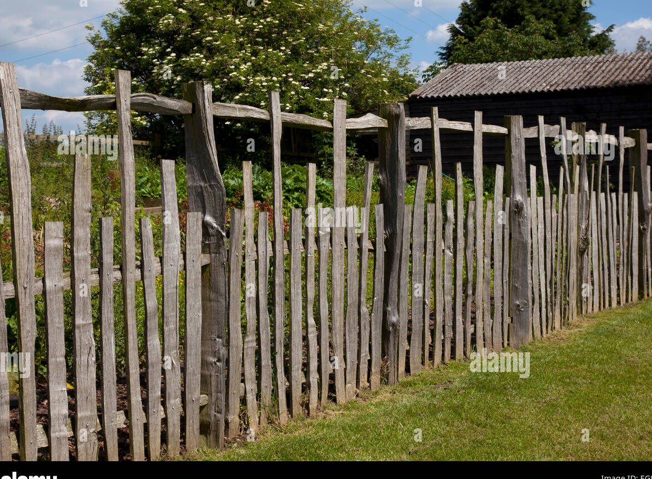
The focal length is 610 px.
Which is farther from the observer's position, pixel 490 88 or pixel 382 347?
pixel 490 88

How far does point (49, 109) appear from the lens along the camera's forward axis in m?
3.09

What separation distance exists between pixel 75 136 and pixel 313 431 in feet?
7.59

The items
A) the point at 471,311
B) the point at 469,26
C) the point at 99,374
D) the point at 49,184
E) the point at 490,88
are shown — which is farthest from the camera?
the point at 469,26

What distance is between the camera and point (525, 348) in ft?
19.6

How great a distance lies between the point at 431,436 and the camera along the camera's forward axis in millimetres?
3974

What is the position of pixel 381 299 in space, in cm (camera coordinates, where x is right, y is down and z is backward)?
(44, 48, -478)

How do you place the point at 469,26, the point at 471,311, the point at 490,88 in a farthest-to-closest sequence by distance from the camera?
the point at 469,26 > the point at 490,88 > the point at 471,311

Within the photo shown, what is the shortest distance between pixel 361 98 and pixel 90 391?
20.2m

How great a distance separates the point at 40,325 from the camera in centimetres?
438

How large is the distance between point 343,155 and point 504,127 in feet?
8.19

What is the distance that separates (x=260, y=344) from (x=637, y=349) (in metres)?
3.98

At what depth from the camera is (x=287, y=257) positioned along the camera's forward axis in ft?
15.4

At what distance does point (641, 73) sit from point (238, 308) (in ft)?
59.2

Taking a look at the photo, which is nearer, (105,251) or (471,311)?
(105,251)

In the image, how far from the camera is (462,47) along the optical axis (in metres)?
30.4

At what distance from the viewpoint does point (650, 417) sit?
431 centimetres

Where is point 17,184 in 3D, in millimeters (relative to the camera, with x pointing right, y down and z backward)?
(-1439, -257, -2862)

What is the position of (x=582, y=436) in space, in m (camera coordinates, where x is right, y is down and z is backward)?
(1.69, 1.30, -3.98)

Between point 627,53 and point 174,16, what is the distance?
15710 mm

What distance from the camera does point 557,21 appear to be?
33998 mm

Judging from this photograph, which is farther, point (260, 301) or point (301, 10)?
point (301, 10)

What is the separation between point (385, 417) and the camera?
4.20 m
